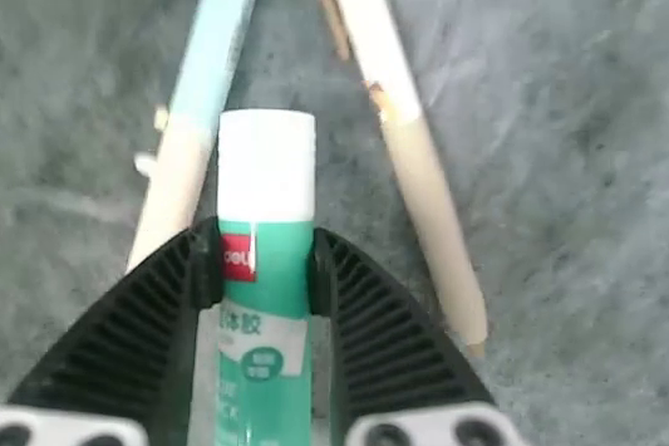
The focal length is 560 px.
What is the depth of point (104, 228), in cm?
14.5
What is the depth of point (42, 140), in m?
0.14
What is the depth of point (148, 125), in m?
0.14
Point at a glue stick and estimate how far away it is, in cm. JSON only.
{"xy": [264, 162], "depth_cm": 11.6}
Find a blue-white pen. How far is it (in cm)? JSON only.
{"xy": [216, 37], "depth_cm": 13.3}
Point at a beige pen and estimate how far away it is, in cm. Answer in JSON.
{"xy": [372, 64], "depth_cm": 13.7}
